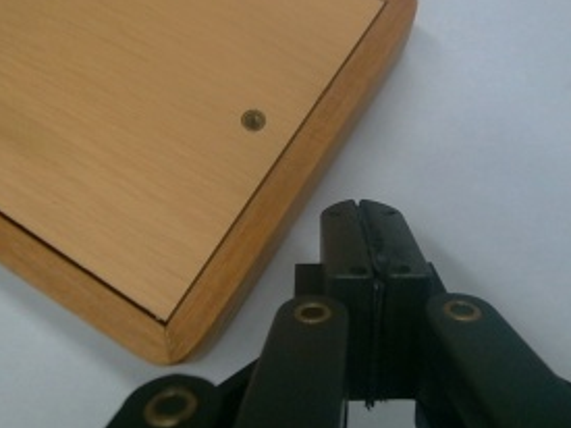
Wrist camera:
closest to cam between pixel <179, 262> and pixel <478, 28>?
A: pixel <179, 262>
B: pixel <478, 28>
A
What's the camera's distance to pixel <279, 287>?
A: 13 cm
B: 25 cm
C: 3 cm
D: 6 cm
A
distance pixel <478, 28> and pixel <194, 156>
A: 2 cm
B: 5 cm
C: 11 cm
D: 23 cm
C
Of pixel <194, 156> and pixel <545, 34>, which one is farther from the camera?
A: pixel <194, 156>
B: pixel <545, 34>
B
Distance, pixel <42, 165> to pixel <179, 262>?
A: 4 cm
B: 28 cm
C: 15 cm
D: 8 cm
A
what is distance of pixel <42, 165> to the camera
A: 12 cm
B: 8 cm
A
